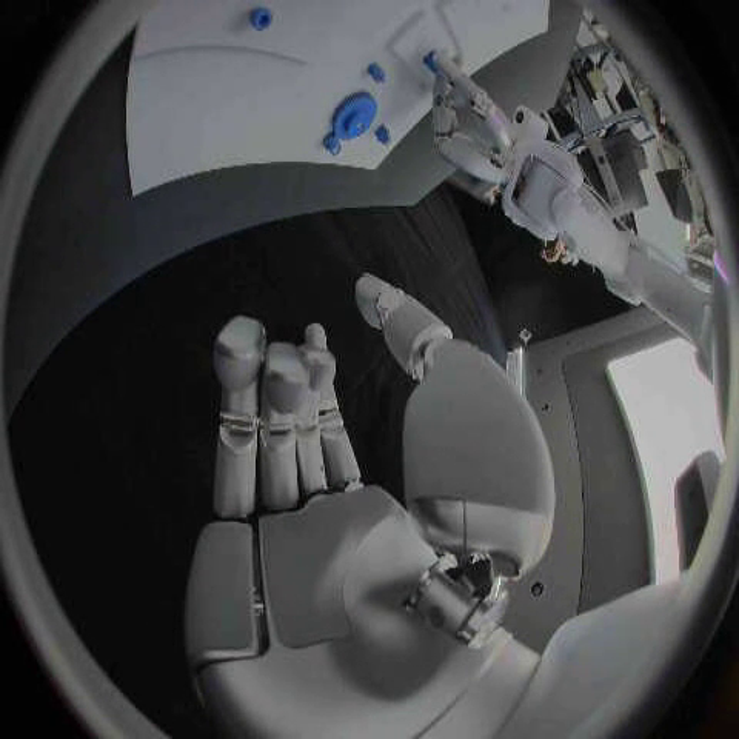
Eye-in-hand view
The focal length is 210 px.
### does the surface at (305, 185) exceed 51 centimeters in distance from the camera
No

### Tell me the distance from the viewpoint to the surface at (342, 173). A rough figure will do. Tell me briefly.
31 centimeters from the camera.

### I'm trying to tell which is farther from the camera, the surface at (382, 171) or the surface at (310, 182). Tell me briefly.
Looks like the surface at (382, 171).

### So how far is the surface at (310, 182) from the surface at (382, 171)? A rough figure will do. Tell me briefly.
roughly 20 centimeters

